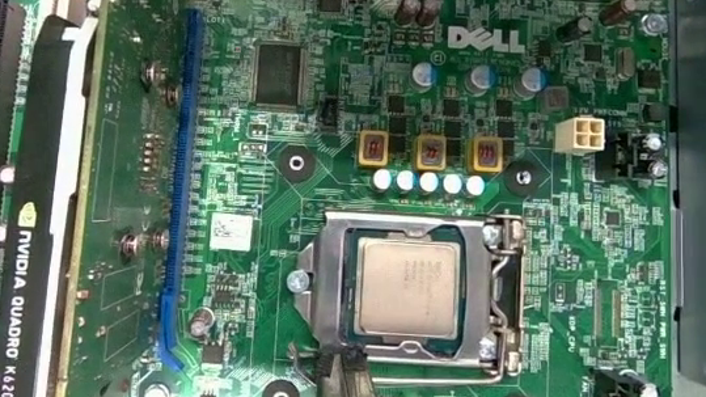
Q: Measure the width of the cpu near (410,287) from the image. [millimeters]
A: Around 32 mm across.
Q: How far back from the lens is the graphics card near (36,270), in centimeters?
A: I'd say 9.7 cm.
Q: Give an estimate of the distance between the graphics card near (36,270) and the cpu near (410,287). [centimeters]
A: Around 10.7 cm, point to point.
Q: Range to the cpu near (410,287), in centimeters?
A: Depth: 16.1 cm.
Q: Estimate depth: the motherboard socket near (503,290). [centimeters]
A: It's roughly 16.5 cm from the lens.
